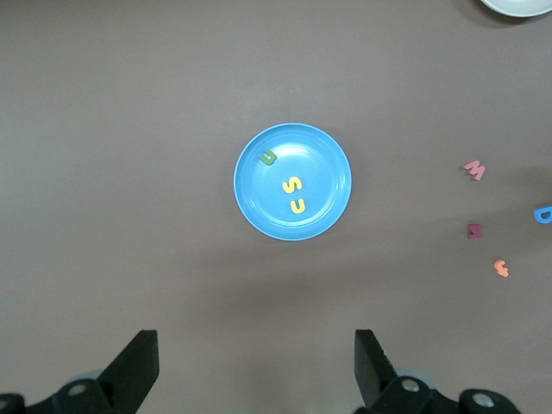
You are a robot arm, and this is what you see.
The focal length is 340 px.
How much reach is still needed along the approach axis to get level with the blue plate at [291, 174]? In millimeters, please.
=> 422
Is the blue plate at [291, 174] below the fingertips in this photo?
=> no
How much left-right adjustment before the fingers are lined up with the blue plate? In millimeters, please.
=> 32 right
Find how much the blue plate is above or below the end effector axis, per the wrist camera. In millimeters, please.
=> 88 up
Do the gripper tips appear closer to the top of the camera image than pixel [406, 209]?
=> no
